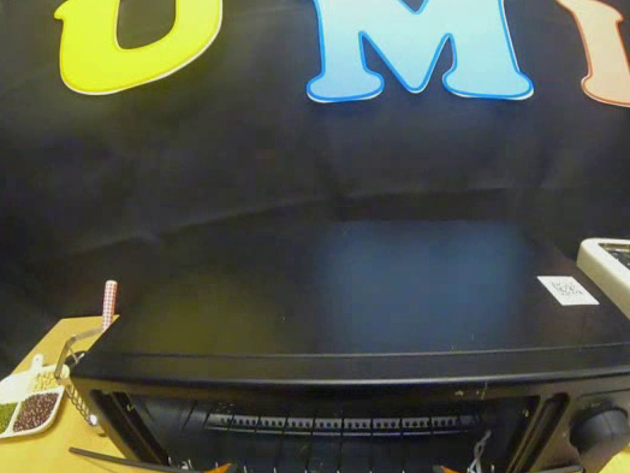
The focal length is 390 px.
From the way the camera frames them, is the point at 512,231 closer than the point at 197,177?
Yes

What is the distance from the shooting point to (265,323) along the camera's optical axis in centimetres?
19.7

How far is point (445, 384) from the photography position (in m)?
0.138

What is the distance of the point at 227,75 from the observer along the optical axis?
49.8cm

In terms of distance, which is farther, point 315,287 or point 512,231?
point 512,231

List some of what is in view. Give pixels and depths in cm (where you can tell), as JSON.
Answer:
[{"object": "black toaster oven", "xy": [357, 313], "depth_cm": 19.9}, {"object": "wire rack", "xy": [333, 436]}]

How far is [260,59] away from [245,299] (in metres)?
0.431

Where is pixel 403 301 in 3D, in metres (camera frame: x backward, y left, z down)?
(-0.208, -0.049, 0.040)

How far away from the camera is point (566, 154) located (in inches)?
20.88

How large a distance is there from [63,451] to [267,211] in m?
0.450

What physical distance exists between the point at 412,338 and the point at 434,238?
0.522 feet

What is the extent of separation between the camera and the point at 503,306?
195mm

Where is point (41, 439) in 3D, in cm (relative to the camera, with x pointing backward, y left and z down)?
(-31.3, 34.3, 24.7)

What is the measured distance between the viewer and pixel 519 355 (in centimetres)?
14.9

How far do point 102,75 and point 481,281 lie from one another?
59.0cm

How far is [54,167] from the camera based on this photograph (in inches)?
20.06

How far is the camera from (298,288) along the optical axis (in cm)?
23.7

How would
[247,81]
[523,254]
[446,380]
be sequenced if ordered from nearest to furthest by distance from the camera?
[446,380] < [523,254] < [247,81]
